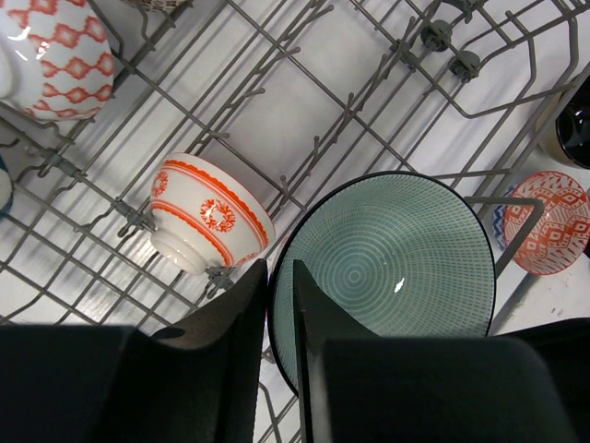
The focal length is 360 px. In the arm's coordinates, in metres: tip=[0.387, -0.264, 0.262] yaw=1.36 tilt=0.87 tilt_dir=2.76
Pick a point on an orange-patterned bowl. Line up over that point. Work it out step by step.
Orange-patterned bowl: pixel (212, 223)
Going straight down, the gripper lands at: (253, 241)
Error right in the picture ≈ -0.030 m
Error up in the picture ≈ 0.013 m
Picture right, in the arm's axes = (cos(yaw), sin(yaw)) = (cos(1.36), sin(1.36)) = (0.209, 0.978)
Picture up, in the arm's axes = (-sin(yaw), cos(yaw)) = (-0.978, 0.209)
Move = error right × picture right + error up × picture up = -0.030 × (0.209, 0.978) + 0.013 × (-0.978, 0.209) = (-0.019, -0.027) m
Target = tip + move = (0.387, -0.264) + (-0.019, -0.027) = (0.368, -0.291) m
Length of the move = √((-0.019)² + (-0.027)²) = 0.033 m
Lined up already (within 0.02 m)? 0.033 ≥ 0.02, so no
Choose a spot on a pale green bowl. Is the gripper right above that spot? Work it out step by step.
Pale green bowl: pixel (394, 246)
Going straight down, the gripper lands at: (253, 241)
Error right in the picture ≈ 0.068 m
Error up in the picture ≈ 0.004 m
Picture right, in the arm's axes = (cos(yaw), sin(yaw)) = (cos(1.36), sin(1.36)) = (0.209, 0.978)
Picture up, in the arm's axes = (-sin(yaw), cos(yaw)) = (-0.978, 0.209)
Move = error right × picture right + error up × picture up = 0.068 × (0.209, 0.978) + 0.004 × (-0.978, 0.209) = (0.010, 0.067) m
Target = tip + move = (0.387, -0.264) + (0.010, 0.067) = (0.397, -0.197) m
Length of the move = √(0.010² + 0.067²) = 0.068 m
Lined up (within 0.02 m)? 0.068 ≥ 0.02, so no
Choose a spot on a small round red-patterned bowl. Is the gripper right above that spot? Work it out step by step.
Small round red-patterned bowl: pixel (556, 242)
Going straight down, the gripper lands at: (253, 241)
Error right in the picture ≈ 0.376 m
Error up in the picture ≈ -0.011 m
Picture right, in the arm's axes = (cos(yaw), sin(yaw)) = (cos(1.36), sin(1.36)) = (0.209, 0.978)
Picture up, in the arm's axes = (-sin(yaw), cos(yaw)) = (-0.978, 0.209)
Move = error right × picture right + error up × picture up = 0.376 × (0.209, 0.978) + (-0.011) × (-0.978, 0.209) = (0.089, 0.365) m
Target = tip + move = (0.387, -0.264) + (0.089, 0.365) = (0.476, 0.101) m
Length of the move = √(0.089² + 0.365²) = 0.376 m
Lined up (within 0.02 m)? 0.376 ≥ 0.02, so no
